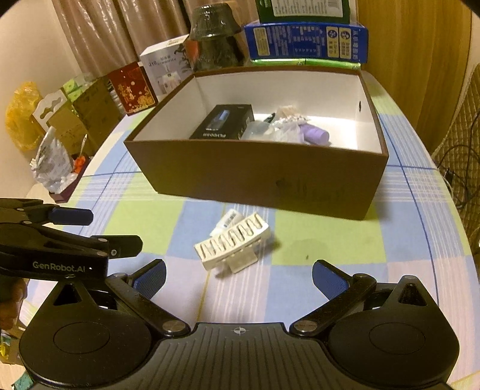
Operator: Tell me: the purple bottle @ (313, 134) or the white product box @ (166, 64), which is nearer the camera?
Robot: the purple bottle
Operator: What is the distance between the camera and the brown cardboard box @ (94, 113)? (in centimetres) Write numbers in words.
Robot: one hundred five centimetres
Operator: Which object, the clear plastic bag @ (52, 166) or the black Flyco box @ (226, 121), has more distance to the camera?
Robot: the clear plastic bag
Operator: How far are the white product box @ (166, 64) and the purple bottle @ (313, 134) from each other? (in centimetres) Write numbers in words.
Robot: forty-three centimetres
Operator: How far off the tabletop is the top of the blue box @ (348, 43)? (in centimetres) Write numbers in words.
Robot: eighteen centimetres
